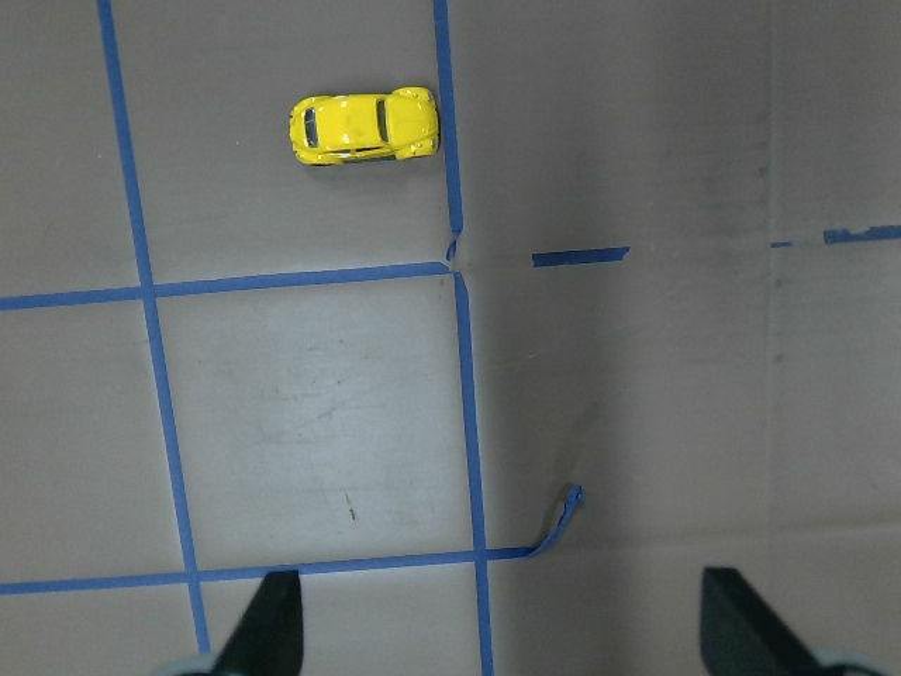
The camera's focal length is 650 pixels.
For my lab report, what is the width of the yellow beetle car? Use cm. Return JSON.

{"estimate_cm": 4.3}

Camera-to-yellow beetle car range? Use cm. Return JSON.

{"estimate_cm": 44.8}

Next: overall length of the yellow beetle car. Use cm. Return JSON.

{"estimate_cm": 10.5}

